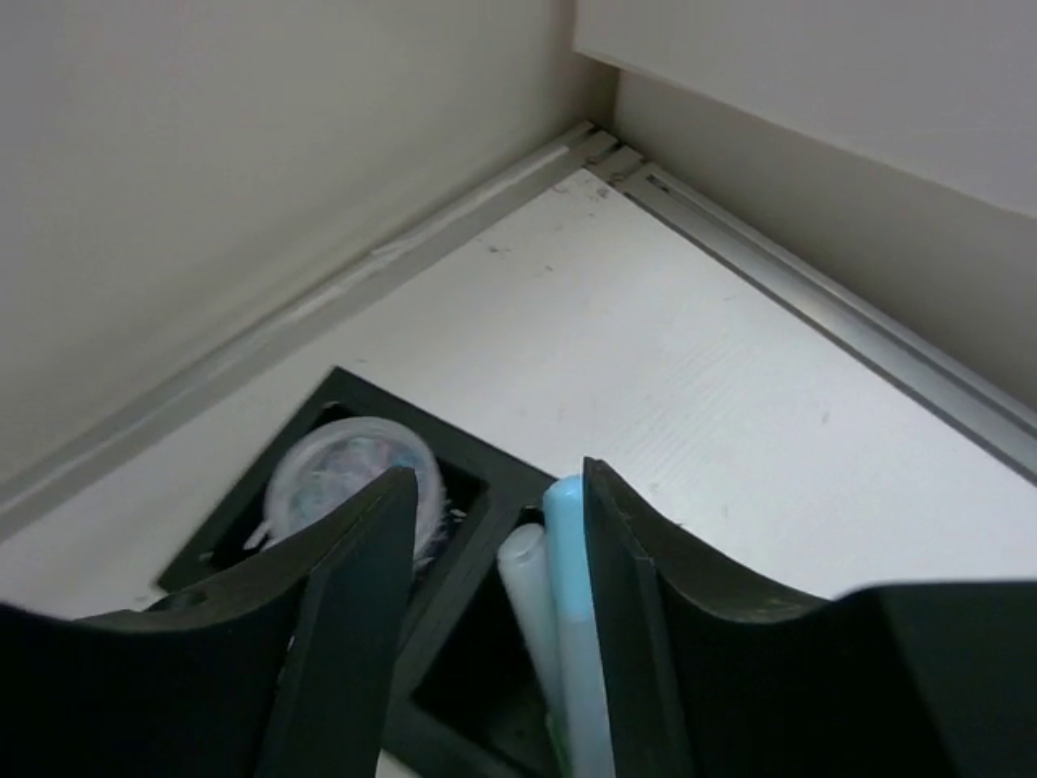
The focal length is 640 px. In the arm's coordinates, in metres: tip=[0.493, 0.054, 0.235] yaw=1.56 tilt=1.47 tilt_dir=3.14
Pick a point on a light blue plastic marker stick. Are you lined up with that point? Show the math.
Light blue plastic marker stick: pixel (563, 501)
Spot straight below the gripper: (520, 576)
Error right in the picture ≈ 0.015 m
Error up in the picture ≈ 0.018 m
Picture right, in the arm's axes = (cos(yaw), sin(yaw)) = (cos(1.56), sin(1.56)) = (0.011, 1.000)
Picture up, in the arm's axes = (-sin(yaw), cos(yaw)) = (-1.000, 0.011)
Move = error right · picture right + error up · picture up = 0.015 · (0.011, 1.000) + 0.018 · (-1.000, 0.011) = (-0.018, 0.015) m
New position = tip + move = (0.493, 0.054) + (-0.018, 0.015) = (0.475, 0.069) m
Distance to move = √((-0.018)² + 0.015²) = 0.023 m
Lined up (within 0.02 m)? 0.023 ≥ 0.02, so no
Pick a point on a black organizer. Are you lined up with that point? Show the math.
Black organizer: pixel (465, 704)
Spot straight below the gripper: (520, 576)
Error right in the picture ≈ -0.018 m
Error up in the picture ≈ -0.036 m
Picture right, in the arm's axes = (cos(yaw), sin(yaw)) = (cos(1.56), sin(1.56)) = (0.011, 1.000)
Picture up, in the arm's axes = (-sin(yaw), cos(yaw)) = (-1.000, 0.011)
Move = error right · picture right + error up · picture up = -0.018 · (0.011, 1.000) + (-0.036) · (-1.000, 0.011) = (0.036, -0.018) m
New position = tip + move = (0.493, 0.054) + (0.036, -0.018) = (0.529, 0.036) m
Distance to move = √(0.036² + (-0.018)²) = 0.040 m
Lined up (within 0.02 m)? 0.040 ≥ 0.02, so no
